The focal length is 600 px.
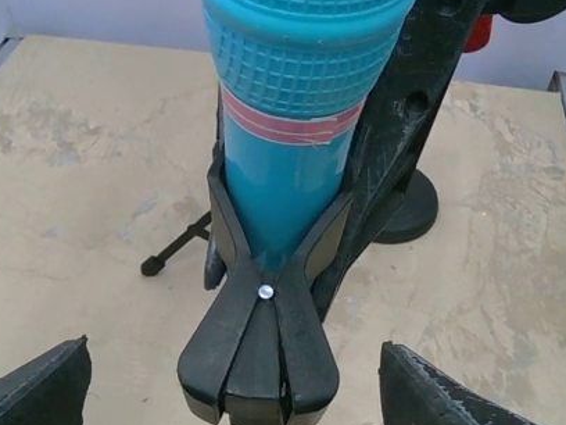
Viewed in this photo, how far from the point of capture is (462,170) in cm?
65.5

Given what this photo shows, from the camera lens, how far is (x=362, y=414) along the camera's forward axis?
455mm

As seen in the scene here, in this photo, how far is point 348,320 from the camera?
1.687 feet

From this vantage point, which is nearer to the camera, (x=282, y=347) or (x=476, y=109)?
(x=282, y=347)

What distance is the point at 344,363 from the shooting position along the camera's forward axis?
19.08 inches

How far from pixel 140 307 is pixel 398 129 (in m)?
0.371

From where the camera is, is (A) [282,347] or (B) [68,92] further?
(B) [68,92]

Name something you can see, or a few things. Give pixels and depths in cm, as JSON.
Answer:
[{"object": "mic", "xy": [300, 88], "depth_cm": 14.3}, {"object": "clip", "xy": [257, 352], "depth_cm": 15.2}]

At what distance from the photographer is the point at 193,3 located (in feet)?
2.578

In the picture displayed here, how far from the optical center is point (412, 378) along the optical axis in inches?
4.57

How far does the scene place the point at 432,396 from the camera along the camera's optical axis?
0.105 metres

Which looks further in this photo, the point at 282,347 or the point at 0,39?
the point at 0,39

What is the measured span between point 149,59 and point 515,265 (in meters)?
0.516

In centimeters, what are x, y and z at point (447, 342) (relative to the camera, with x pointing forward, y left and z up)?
(50.3, -14.0, -11.1)

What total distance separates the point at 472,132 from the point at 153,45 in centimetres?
44.4

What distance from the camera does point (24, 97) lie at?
28.42 inches

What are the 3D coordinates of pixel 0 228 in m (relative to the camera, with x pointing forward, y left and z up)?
(0.575, 0.277, -0.016)

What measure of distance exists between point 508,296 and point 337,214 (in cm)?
40.0
